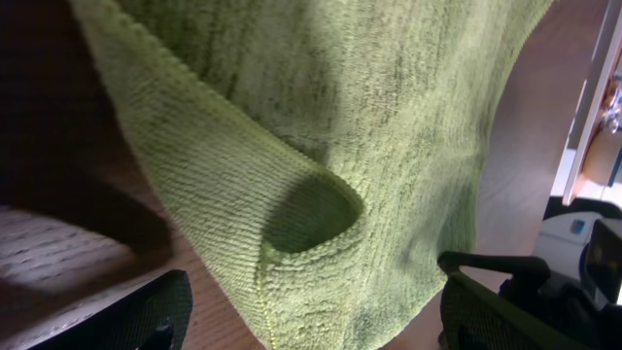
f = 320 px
- Estimate the distance that separates the point at (369,260) and the point at (376,301). In cm, please. Reply in plain English.
- I'd say 4.1 cm.
- Estimate the distance that separates the point at (84,64) and the point at (397,110). In cm, please. Reply in plain English.
- I'd say 13.5 cm.
- Estimate the distance that separates the point at (3,72) and the point at (51,266). In cm, please. Reply in plain English.
- I'd say 4.8 cm.
- does the point at (51,266) sit closer to the lens than the point at (376,301) does
- yep
- How far away from the viewer does the point at (84,64) sit, in cm? Reply in plain English.
- I'd estimate 7.4 cm.
